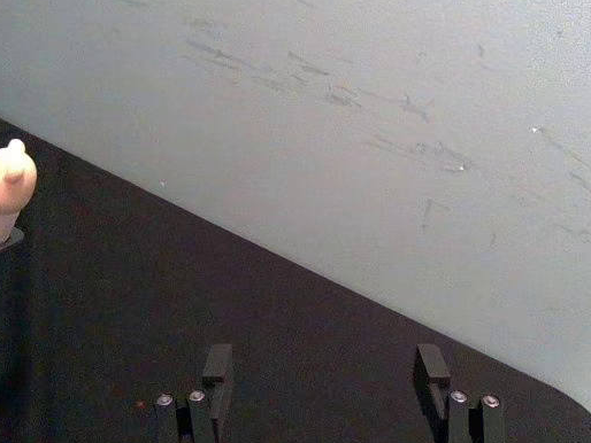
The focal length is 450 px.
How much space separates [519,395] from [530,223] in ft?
0.50

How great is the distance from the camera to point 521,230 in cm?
38.7

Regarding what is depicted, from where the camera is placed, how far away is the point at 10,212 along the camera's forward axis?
0.505 ft

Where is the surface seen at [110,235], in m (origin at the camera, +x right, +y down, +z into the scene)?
(-0.160, 0.012, 0.395)

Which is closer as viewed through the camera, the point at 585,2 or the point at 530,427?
the point at 585,2

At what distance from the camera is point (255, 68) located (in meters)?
0.41

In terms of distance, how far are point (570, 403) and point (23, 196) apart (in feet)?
1.52

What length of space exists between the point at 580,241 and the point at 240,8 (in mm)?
352

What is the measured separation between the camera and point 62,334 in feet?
0.97

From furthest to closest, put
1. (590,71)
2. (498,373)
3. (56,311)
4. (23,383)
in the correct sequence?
(498,373), (590,71), (56,311), (23,383)

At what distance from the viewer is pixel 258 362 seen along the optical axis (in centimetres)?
33.3

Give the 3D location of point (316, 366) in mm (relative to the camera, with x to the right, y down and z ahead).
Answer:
(16, 111, 347)

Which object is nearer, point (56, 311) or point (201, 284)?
point (56, 311)

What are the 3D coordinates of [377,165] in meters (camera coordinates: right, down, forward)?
(0.074, -0.050, 0.404)

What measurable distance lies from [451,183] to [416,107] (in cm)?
7.2

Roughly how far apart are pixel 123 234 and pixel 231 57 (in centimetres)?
18.5

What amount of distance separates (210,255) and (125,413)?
17.4 cm

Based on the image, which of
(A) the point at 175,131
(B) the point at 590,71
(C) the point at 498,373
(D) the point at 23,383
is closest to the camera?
(D) the point at 23,383

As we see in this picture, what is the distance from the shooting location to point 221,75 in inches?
16.40

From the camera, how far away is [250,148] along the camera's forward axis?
0.44m

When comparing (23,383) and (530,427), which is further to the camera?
(530,427)

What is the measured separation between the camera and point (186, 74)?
1.399ft

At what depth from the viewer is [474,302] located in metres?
0.42
